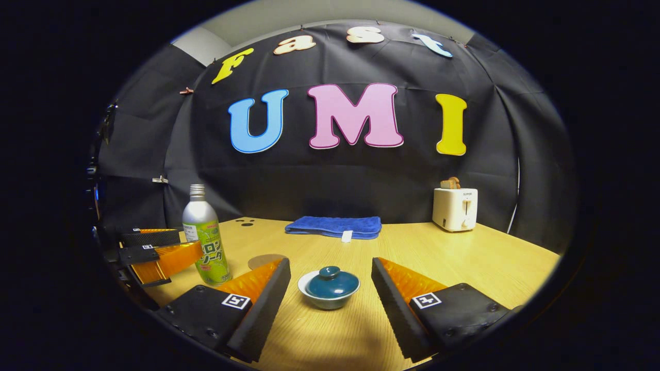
The camera is separated from the folded blue towel at (334, 226) by 61.9cm.
The white toaster at (455, 208) lies at roughly 44.2cm from the camera.
Measured from the camera, pixel (431, 96) is 49.7cm away.
Of pixel (312, 173) and the dark teal lid at (332, 282), the more remote from the camera is pixel (312, 173).
The range from the camera to pixel (329, 219) is 70.7cm.
From the lens, pixel (299, 293) is about 22.3cm away.
Pixel (456, 209) appears at a camera distance of 43.8cm.
